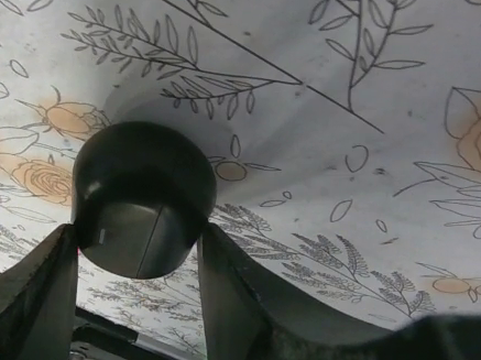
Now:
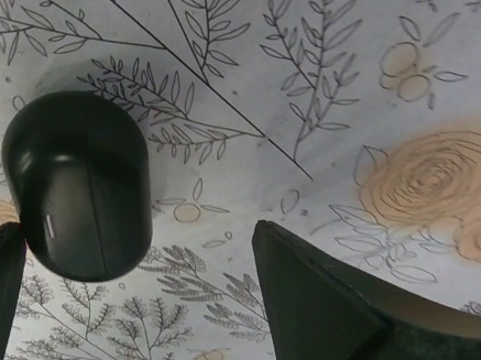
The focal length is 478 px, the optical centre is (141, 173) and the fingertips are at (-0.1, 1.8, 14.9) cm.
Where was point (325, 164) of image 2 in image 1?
[397, 113]
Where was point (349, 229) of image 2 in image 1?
[451, 191]
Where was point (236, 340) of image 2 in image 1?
[326, 298]
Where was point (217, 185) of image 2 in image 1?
[257, 141]
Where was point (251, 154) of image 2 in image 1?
[290, 105]
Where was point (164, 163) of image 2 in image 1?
[188, 120]
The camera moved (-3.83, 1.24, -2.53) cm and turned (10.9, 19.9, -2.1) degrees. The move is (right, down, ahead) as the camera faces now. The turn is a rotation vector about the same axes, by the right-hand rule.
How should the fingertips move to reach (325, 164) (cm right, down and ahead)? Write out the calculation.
In image 1: (397, 113)
Lens distortion: small
Without the rotation = (397, 113) rotated by (-10.9, -19.9, 2.1) degrees = (210, 212)
Shift in x = 210 - 325 = -115 px
Pixels from centre = 210 - 141 = 69 px
Depth = (focal length * move right - pixels from centre * move ahead) / shift = (478 * (-3.83) - 69 * (-2.53)) / (-115) = (-1830.74 - (-174.57)) / (-115) = -1656.17 / (-115) = 14.4 cm
Right of the camera = (x - centre x) * depth / focal length = (325 - 141) * 14.4 / 478 = 5.5 cm
Down from the camera = (y - centre y) * depth / focal length = (164 - 173) * 14.4 / 478 = -0.3 cm
From the fingertips = (right, down, depth) - fingertips = (5.5, -0.3, 14.4) - (-0.1, 1.8, 14.9) = (5.6, -2.1, -0.5) cm
Between the fingers? no
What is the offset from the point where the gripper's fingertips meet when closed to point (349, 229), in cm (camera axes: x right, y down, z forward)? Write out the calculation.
In image 1: (451, 191)
Lens distortion: small
Without the rotation = (451, 191) rotated by (-10.9, -19.9, 2.1) degrees = (254, 283)
Shift in x = 254 - 349 = -95 px
Pixels from centre = 254 - 141 = 113 px
Depth = (focal length * move right - pixels from centre * move ahead) / shift = (478 * (-3.83) - 113 * (-2.53)) / (-95) = (-1830.74 - (-285.89)) / (-95) = -1544.85 / (-95) = 16.3 cm
Right of the camera = (x - centre x) * depth / focal length = (349 - 141) * 16.3 / 478 = 7.1 cm
Down from the camera = (y - centre y) * depth / focal length = (229 - 173) * 16.3 / 478 = 1.9 cm
From the fingertips = (right, down, depth) - fingertips = (7.1, 1.9, 16.3) - (-0.1, 1.8, 14.9) = (7.2, 0.1, 1.4) cm
Between the fingers? no
